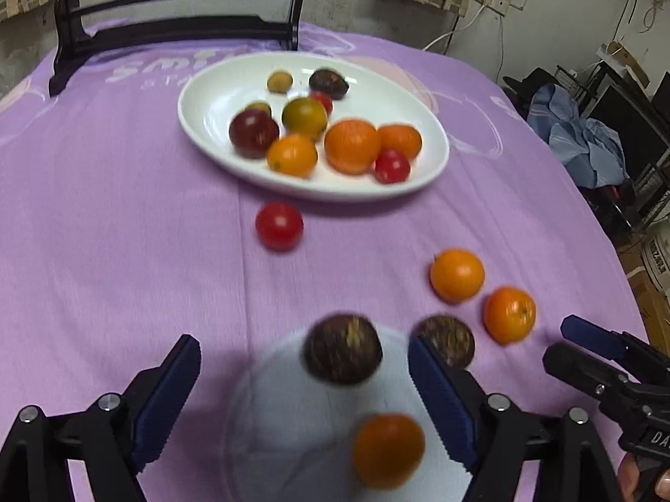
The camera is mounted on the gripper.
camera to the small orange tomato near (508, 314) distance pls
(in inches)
6.9 in or so.
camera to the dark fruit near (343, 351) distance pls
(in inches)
6.0 in or so.
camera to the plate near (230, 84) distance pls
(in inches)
11.3 in or so.
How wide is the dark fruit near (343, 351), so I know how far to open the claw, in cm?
Around 4.2 cm, I'd say.
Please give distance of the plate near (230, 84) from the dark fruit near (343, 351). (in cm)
approx 28.6 cm
